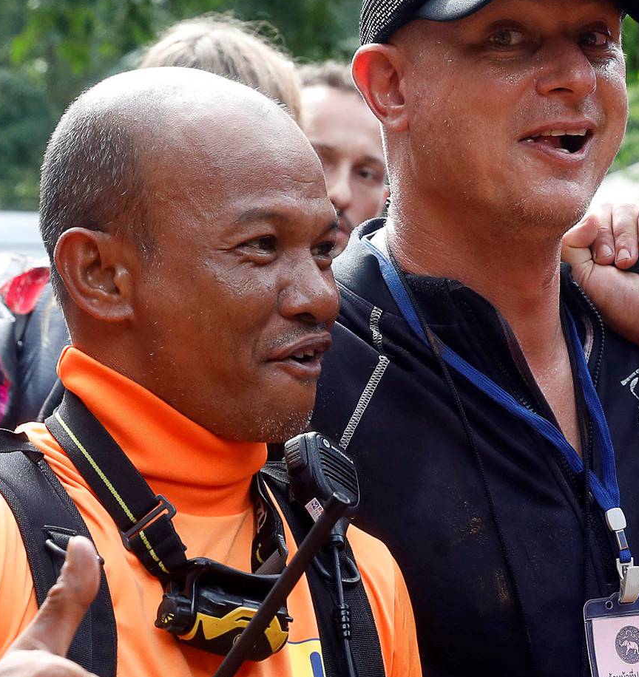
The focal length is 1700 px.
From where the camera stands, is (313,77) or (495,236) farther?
(313,77)

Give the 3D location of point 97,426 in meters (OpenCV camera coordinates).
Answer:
(-0.25, 0.10, 1.96)

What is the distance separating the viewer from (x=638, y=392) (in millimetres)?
2417

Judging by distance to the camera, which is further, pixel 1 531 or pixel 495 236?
pixel 495 236

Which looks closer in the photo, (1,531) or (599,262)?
(1,531)

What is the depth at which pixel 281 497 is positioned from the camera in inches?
83.5

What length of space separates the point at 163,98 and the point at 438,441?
0.60 m

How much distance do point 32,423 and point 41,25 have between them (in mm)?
12489

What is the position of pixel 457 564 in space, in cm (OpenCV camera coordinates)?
(18, 30, 224)

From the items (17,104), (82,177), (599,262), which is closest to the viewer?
(82,177)

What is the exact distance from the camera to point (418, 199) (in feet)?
8.06

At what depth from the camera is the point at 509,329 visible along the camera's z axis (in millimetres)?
2363

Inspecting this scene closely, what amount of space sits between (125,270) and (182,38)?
164 centimetres

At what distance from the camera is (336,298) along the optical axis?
2.04 metres

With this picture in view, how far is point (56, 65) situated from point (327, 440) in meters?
21.6

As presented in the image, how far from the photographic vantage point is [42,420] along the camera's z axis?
7.41 feet

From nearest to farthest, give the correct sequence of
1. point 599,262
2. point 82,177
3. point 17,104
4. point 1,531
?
point 1,531, point 82,177, point 599,262, point 17,104

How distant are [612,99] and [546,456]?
1.69ft

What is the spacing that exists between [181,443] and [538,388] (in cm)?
60

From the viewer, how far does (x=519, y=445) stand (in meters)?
2.32

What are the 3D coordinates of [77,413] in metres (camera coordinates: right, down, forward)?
(-0.28, 0.09, 1.98)

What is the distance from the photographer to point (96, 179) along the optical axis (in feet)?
6.80

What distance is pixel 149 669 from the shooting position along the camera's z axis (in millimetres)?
1800
